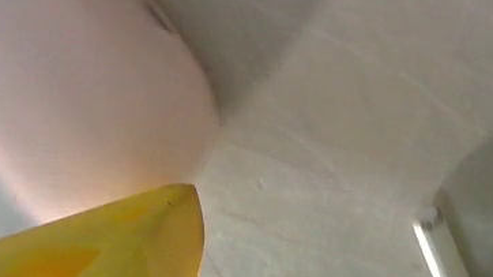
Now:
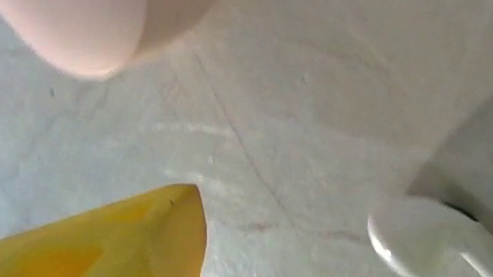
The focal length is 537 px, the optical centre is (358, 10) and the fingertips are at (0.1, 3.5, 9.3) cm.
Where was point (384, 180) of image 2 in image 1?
[337, 276]
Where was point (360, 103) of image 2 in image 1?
[311, 204]
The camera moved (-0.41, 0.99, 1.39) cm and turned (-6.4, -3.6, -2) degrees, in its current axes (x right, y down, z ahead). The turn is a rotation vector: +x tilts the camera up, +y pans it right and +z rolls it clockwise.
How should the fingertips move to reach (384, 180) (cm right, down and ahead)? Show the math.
Match in image 1: (337, 276)
Lens distortion: small
Corrected for the turn = (337, 276) rotated by (6.4, 3.6, 2) degrees = (363, 204)
Disparity in y = 204 - 180 = 24 px
Pixels from centre = 204 - 10 = 194 px
Depth = (focal length · move down - pixels from centre · move ahead) / disparity = (537 · 0.99 - 194 · 1.39) / 24 = (531.63 - 269.66) / 24 = 261.97 / 24 = 10.9 cm
Right of the camera = (x - centre x) · depth / focal length = (384 - 358) · 10.9 / 537 = 0.5 cm
Down from the camera = (y - centre y) · depth / focal length = (180 - 10) · 10.9 / 537 = 3.5 cm
From the fingertips = (right, down, depth) - fingertips = (0.5, 3.5, 10.9) - (0.1, 3.5, 9.3) = (0.4, 0.0, 1.6) cm
Between the fingers? maybe
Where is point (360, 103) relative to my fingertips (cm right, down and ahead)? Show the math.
Match in image 1: (311, 204)
Lens distortion: small
Corrected for the turn = (311, 204) rotated by (6.4, 3.6, 2) degrees = (340, 137)
Disparity in y = 137 - 103 = 34 px
Pixels from centre = 137 - 10 = 127 px
Depth = (focal length · move down - pixels from centre · move ahead) / disparity = (537 · 0.99 - 127 · 1.39) / 34 = (531.63 - 176.53) / 34 = 355.1 / 34 = 10.4 cm
Right of the camera = (x - centre x) · depth / focal length = (360 - 358) · 10.4 / 537 = 0.0 cm
Down from the camera = (y - centre y) · depth / focal length = (103 - 10) · 10.4 / 537 = 1.8 cm
From the fingertips = (right, down, depth) - fingertips = (0.0, 1.8, 10.4) - (0.1, 3.5, 9.3) = (-0.1, -1.7, 1.1) cm
Between the fingers? no
